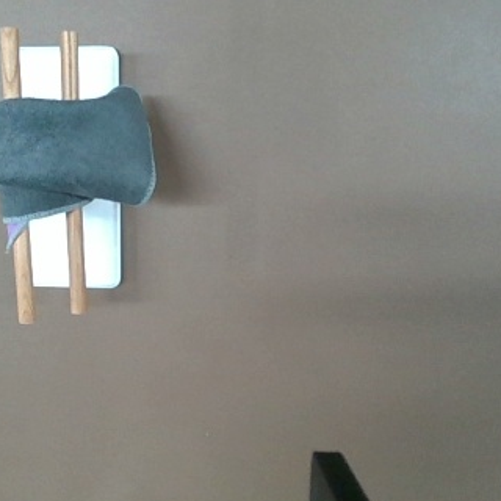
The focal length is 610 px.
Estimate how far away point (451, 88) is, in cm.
57.5
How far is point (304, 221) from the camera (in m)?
0.609
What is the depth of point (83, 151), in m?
0.480
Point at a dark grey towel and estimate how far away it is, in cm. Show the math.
Pixel: (54, 155)
Edges: (37, 98), (71, 207)
Apparent size = sqrt((71 - 37)^2 + (207 - 98)^2) = 114 px
Actual size: about 9.1 cm
Depth = focal length * actual size / apparent size = 610 * 9.1 / 114 = 48.7 cm
